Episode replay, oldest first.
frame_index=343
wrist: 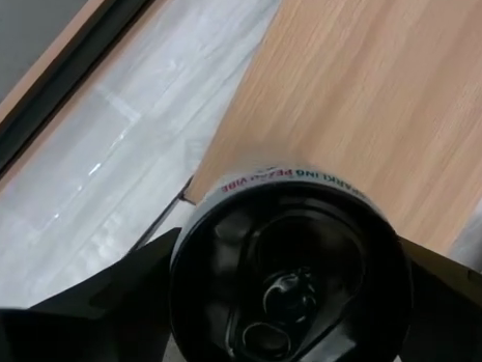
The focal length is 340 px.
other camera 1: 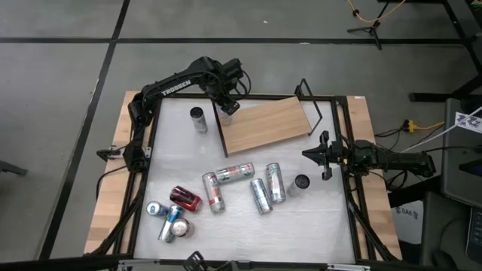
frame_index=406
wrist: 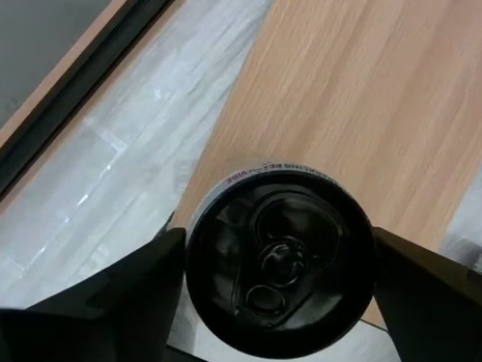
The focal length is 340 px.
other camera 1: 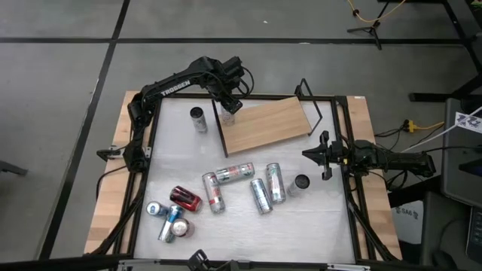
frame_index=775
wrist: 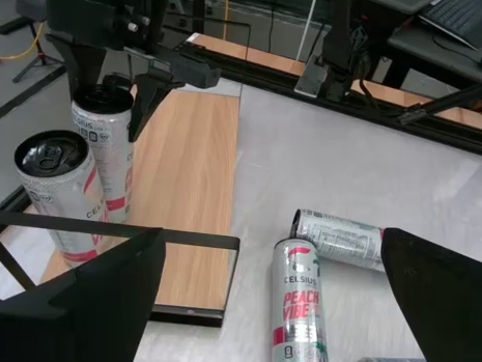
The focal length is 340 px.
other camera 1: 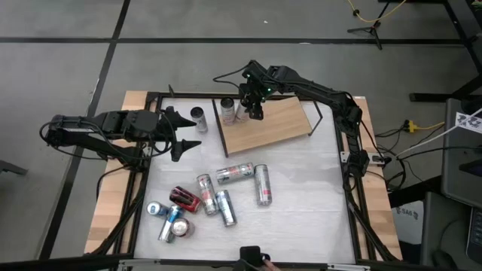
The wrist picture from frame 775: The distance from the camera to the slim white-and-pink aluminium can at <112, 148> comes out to 324 mm.
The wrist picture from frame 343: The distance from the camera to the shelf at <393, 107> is 233 mm.
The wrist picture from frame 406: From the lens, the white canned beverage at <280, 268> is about 94 mm away.
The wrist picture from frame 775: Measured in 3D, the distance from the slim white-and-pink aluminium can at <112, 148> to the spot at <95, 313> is 281 mm.
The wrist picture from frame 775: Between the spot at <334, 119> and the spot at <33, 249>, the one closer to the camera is the spot at <33, 249>.
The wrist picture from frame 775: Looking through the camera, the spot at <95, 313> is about 66 mm away.
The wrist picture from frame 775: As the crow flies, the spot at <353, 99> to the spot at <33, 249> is 657 mm.
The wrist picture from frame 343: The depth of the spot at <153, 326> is 77 mm.
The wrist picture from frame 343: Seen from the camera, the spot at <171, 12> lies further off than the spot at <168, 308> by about 182 mm.
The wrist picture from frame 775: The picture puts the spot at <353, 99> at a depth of 738 mm.
